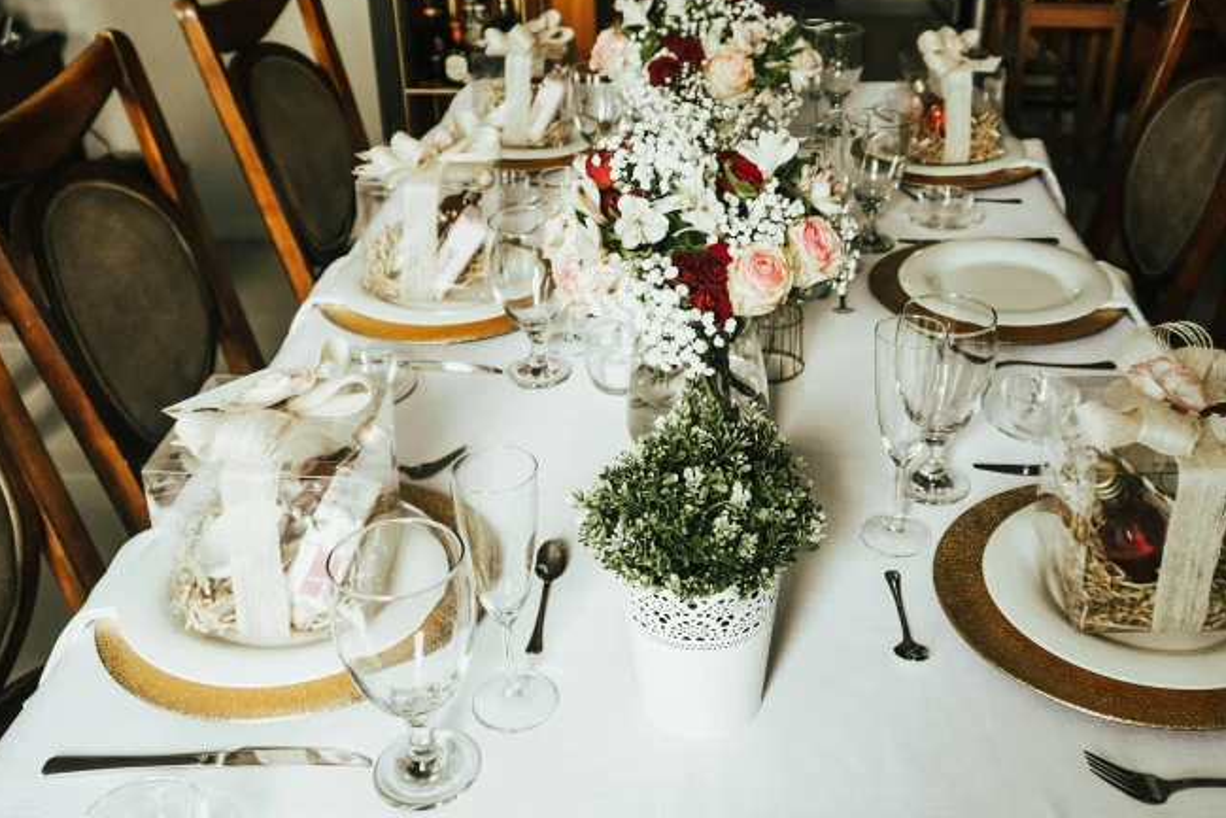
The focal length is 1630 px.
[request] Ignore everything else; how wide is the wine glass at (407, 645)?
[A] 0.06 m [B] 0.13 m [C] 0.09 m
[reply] [C]
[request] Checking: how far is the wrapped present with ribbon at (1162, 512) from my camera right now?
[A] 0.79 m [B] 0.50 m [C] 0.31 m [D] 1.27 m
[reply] [D]
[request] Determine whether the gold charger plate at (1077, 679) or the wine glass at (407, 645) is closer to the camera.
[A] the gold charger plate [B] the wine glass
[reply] [B]
